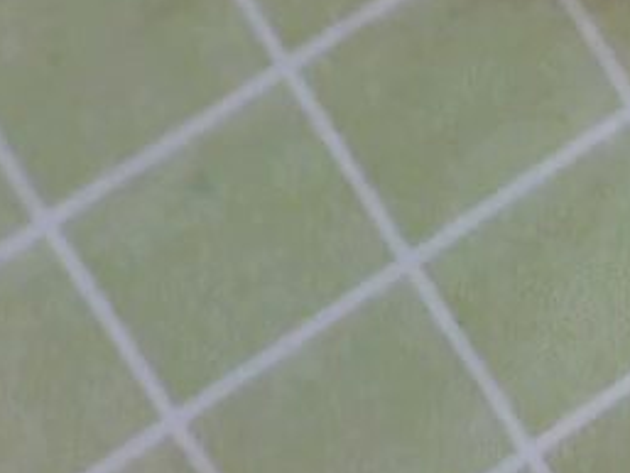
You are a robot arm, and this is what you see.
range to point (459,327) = 0.253 m
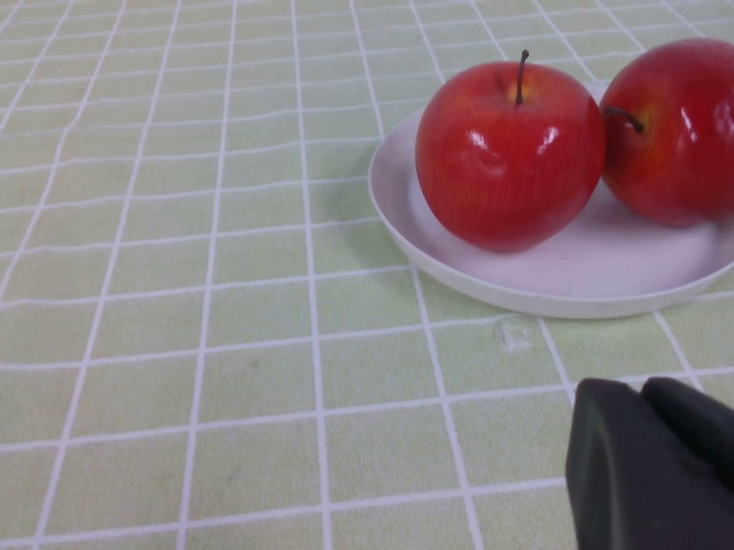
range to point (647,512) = 0.071 m
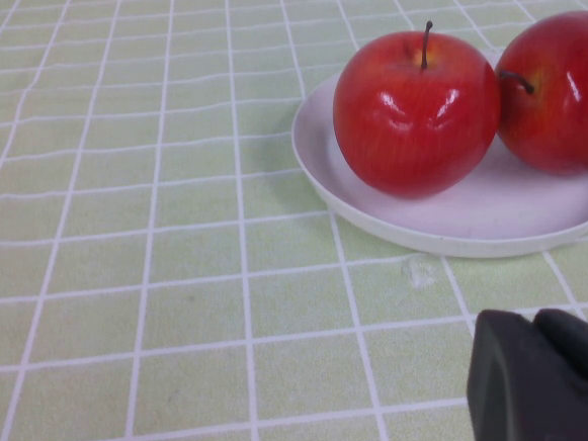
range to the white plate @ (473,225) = 0.306 m
